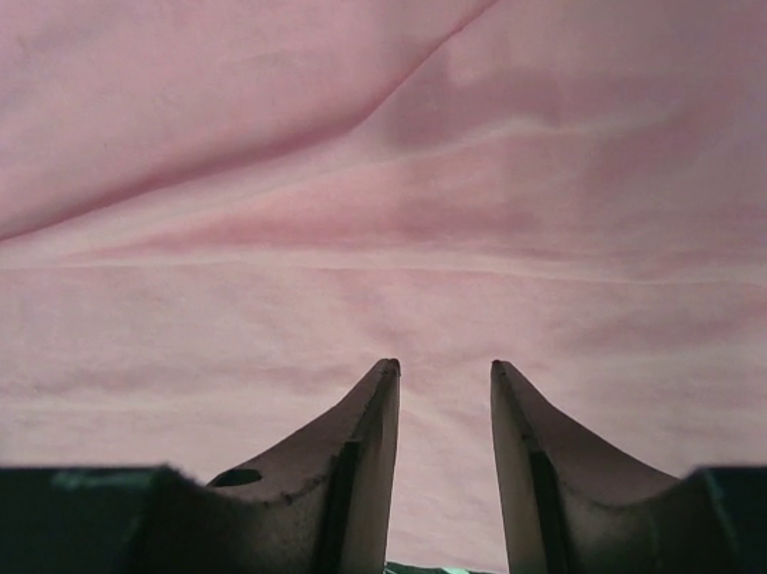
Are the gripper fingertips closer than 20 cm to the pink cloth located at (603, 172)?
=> yes
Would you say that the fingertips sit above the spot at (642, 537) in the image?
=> yes
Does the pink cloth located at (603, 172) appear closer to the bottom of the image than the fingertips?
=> no
